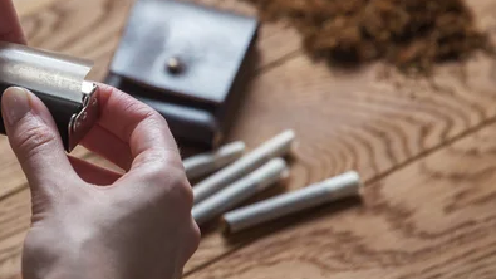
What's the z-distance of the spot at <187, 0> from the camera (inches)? Roughly 29.8 in.
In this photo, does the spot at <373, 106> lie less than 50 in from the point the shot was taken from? Yes.
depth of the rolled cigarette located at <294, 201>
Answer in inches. Roughly 27.5 in.
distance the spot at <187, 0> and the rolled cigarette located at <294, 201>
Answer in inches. Roughly 5.1 in.
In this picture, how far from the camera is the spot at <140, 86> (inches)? Roughly 28.6 in.
